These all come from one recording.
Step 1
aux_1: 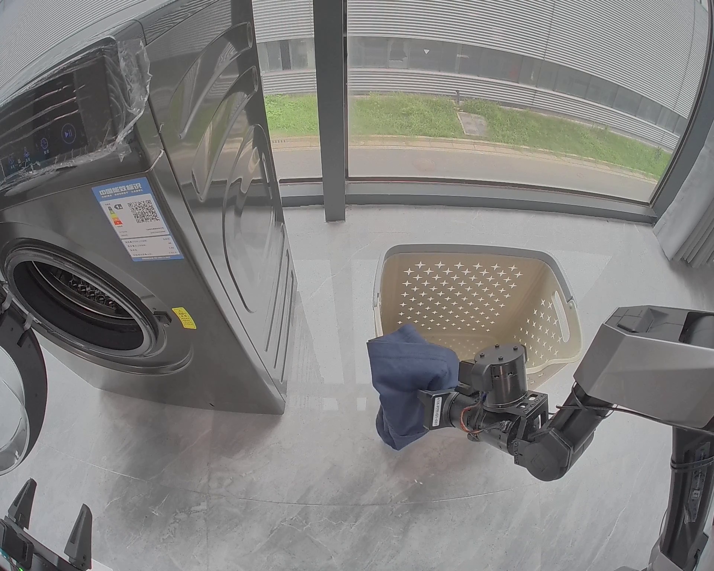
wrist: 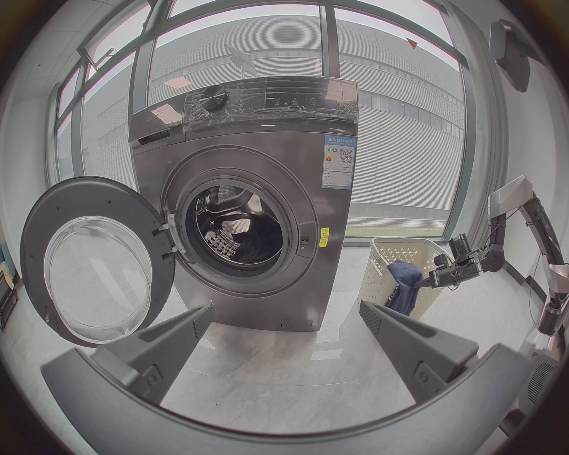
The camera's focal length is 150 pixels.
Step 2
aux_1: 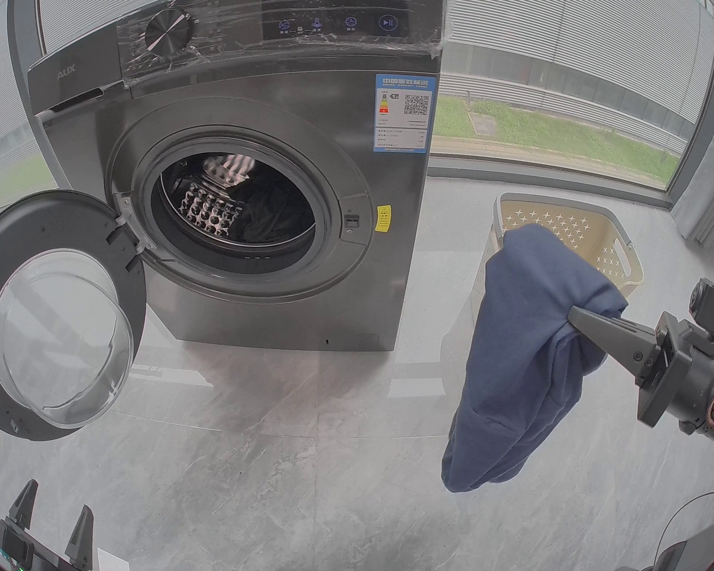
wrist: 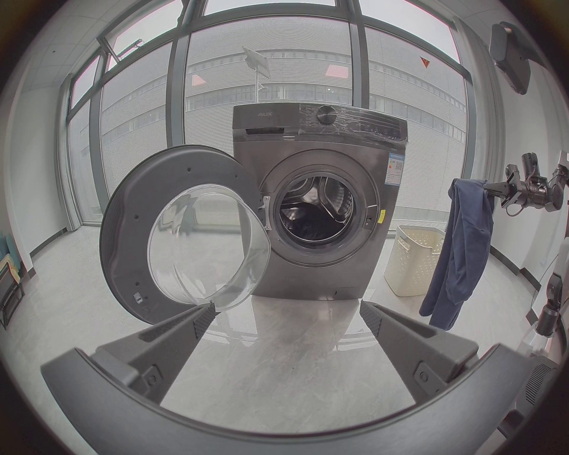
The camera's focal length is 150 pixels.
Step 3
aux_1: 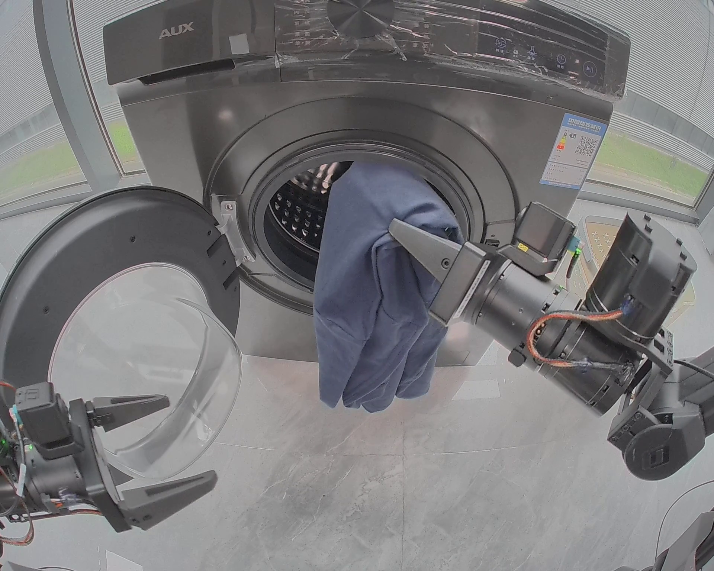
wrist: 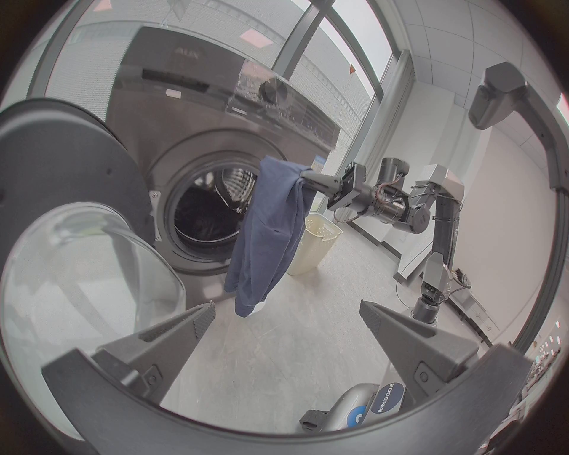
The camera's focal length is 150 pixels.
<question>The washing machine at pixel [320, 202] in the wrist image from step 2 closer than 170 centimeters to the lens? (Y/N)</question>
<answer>Y</answer>
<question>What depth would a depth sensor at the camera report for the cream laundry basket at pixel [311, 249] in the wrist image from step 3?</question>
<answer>approx. 88.4 centimeters</answer>
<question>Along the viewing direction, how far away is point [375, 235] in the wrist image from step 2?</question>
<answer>approx. 55.3 centimeters</answer>
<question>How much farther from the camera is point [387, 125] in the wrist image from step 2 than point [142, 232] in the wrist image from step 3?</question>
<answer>17.1 centimeters</answer>
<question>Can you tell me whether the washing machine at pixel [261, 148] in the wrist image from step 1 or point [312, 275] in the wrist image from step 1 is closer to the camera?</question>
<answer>the washing machine at pixel [261, 148] in the wrist image from step 1</answer>
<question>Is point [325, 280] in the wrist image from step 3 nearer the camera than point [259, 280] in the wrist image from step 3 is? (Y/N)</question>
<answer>N</answer>
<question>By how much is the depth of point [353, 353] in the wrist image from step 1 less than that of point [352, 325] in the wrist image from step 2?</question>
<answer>12.4 centimeters</answer>
